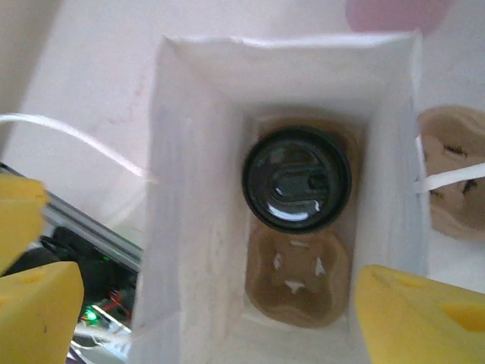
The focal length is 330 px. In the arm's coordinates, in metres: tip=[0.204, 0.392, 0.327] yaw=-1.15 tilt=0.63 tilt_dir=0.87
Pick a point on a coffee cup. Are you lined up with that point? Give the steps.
Coffee cup: at (295, 177)
Going straight down, the gripper lands at: (285, 225)
Offset right in the picture ≈ 0.009 m
Offset up in the picture ≈ 0.037 m
Picture right, in the arm's axes = (cos(yaw), sin(yaw)) = (cos(-1.15), sin(-1.15)) = (0.408, -0.913)
Picture up, in the arm's axes = (-sin(yaw), cos(yaw)) = (0.913, 0.408)
Move = offset right * picture right + offset up * picture up = 0.009 * (0.408, -0.913) + 0.037 * (0.913, 0.408) = (0.037, 0.007) m
Goal = tip + move = (0.204, 0.392) + (0.037, 0.007) = (0.241, 0.399) m
Length of the move = sqrt(0.037^2 + 0.007^2) = 0.038 m
Lined up (within 0.02 m)? 0.038 >= 0.02, so no
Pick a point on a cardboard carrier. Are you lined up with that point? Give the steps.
Cardboard carrier: at (295, 288)
Going straight down, the gripper lands at: (285, 225)
Offset right in the picture ≈ -0.003 m
Offset up in the picture ≈ -0.082 m
Picture right, in the arm's axes = (cos(yaw), sin(yaw)) = (cos(-1.15), sin(-1.15)) = (0.408, -0.913)
Picture up, in the arm's axes = (-sin(yaw), cos(yaw)) = (0.913, 0.408)
Move = offset right * picture right + offset up * picture up = -0.003 * (0.408, -0.913) + (-0.082) * (0.913, 0.408) = (-0.076, -0.031) m
Goal = tip + move = (0.204, 0.392) + (-0.076, -0.031) = (0.128, 0.361) m
Length of the move = sqrt((-0.076)^2 + (-0.031)^2) = 0.082 m
Lined up (within 0.02 m)? 0.082 >= 0.02, so no
